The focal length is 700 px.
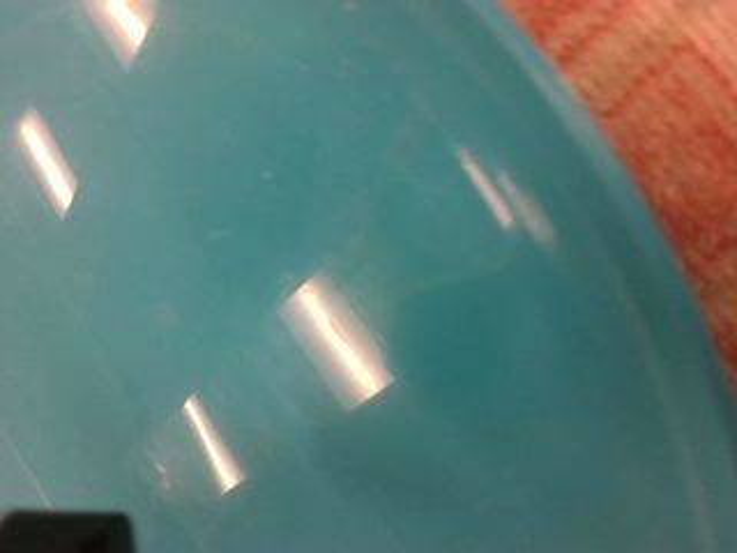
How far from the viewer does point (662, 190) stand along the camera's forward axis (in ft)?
0.215

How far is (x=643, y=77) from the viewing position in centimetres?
6.4

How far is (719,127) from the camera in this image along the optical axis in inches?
2.44

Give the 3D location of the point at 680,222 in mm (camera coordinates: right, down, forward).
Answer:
(28, -5, 65)

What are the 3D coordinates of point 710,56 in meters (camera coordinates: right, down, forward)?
(0.028, -0.019, 0.061)

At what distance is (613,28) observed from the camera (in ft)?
0.212

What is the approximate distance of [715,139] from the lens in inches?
2.45

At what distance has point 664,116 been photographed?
6.4 centimetres

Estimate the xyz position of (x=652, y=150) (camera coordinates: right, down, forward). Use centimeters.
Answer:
(2.5, -1.1, 6.5)

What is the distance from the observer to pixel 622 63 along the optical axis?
2.55 inches

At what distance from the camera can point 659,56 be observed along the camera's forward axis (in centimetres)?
6.3

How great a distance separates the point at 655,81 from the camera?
0.064 m
